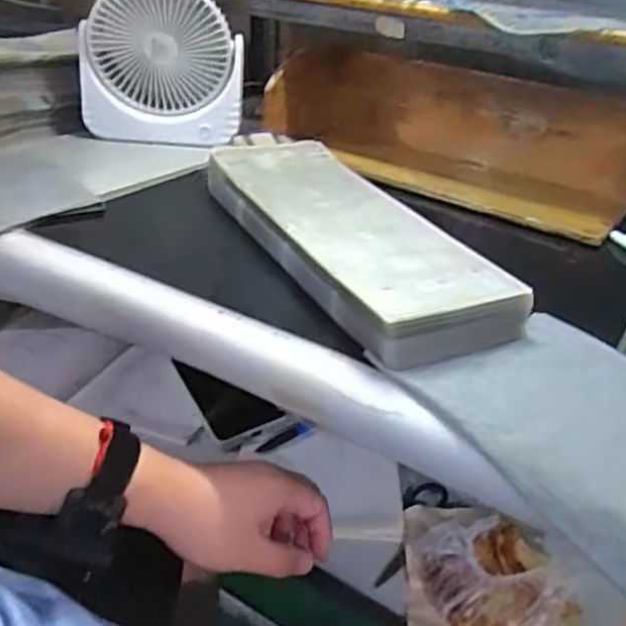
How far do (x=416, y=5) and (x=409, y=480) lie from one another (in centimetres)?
50.5

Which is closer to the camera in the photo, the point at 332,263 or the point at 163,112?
the point at 332,263

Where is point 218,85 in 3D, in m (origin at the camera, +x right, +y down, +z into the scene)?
(-0.123, -0.298, 0.850)

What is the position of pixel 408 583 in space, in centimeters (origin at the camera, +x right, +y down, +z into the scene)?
(7.6, 21.0, 53.6)

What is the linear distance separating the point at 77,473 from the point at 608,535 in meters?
0.304

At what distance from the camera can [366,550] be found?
555mm

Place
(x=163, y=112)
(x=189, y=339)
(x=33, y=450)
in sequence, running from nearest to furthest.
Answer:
(x=33, y=450), (x=189, y=339), (x=163, y=112)

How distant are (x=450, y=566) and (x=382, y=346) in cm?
20.6

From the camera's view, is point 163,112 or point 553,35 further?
point 163,112

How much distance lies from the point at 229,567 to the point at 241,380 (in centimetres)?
12.2

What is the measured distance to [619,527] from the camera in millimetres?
334

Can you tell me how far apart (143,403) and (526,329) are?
0.410m

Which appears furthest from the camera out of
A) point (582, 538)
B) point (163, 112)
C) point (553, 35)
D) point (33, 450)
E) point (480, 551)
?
point (163, 112)

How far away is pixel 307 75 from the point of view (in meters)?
0.898

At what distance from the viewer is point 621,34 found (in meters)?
0.588

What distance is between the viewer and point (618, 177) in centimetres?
73.7

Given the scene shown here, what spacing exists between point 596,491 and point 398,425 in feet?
0.378

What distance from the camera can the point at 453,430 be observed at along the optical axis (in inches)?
15.26

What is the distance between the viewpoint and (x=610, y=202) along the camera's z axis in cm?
75.5

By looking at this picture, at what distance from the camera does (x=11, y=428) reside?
1.331 ft

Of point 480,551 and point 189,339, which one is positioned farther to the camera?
point 480,551

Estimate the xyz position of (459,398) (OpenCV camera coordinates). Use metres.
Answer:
(0.090, 0.052, 0.405)

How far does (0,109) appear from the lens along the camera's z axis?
0.809m
